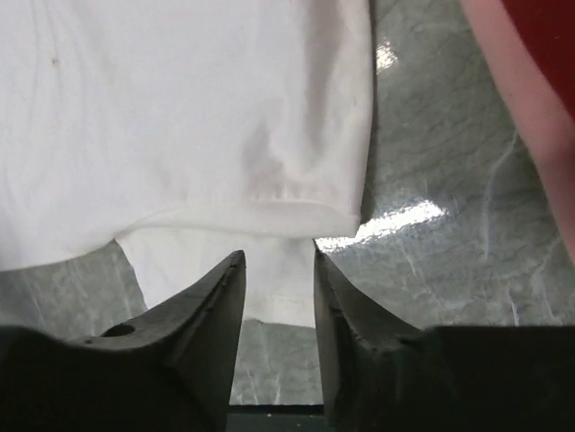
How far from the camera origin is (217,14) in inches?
7.98

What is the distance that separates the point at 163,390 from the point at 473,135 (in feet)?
0.496

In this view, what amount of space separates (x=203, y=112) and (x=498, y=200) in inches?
6.52

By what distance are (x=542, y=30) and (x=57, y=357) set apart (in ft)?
0.464

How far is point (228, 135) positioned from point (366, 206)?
0.299 ft

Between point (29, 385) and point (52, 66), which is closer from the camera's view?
point (29, 385)

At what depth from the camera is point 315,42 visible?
0.181 meters

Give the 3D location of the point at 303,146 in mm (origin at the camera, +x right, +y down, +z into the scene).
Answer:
(8, -37, 204)

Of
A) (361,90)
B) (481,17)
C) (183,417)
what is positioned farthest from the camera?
(361,90)

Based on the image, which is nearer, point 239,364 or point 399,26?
point 399,26

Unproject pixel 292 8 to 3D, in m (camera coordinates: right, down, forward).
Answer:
(0.002, -0.098, 0.181)

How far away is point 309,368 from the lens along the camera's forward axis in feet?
0.864

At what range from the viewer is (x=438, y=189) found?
6.91 inches

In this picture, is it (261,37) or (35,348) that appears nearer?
(35,348)

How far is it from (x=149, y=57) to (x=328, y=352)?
8.42 inches

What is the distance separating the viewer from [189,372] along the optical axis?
0.079m

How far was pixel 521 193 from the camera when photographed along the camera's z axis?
0.519 ft

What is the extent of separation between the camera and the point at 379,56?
16.8 cm

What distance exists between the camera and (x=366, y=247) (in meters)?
0.206

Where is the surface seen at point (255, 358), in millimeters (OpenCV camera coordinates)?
(-24, 107, 290)

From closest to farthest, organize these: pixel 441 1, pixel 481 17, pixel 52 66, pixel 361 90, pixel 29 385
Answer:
1. pixel 29 385
2. pixel 481 17
3. pixel 441 1
4. pixel 361 90
5. pixel 52 66

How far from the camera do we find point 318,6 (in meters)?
0.174

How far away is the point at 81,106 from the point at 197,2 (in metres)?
0.141
